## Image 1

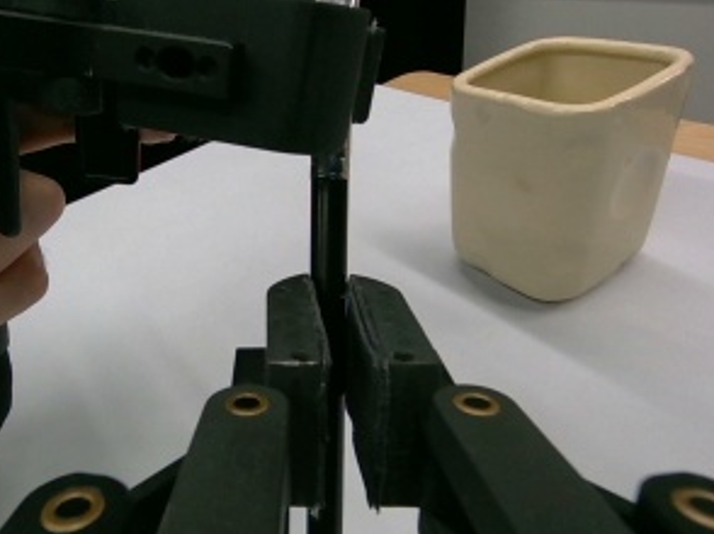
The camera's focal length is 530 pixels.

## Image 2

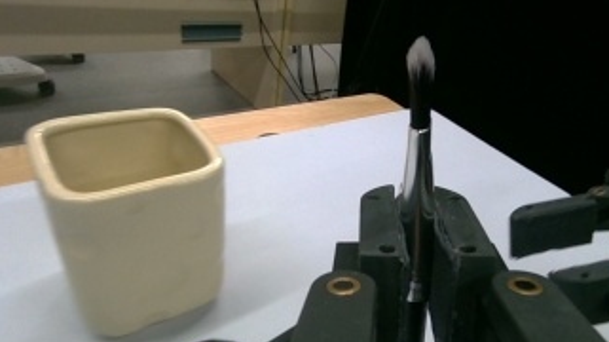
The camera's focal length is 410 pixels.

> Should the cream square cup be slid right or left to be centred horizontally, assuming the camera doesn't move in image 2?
right
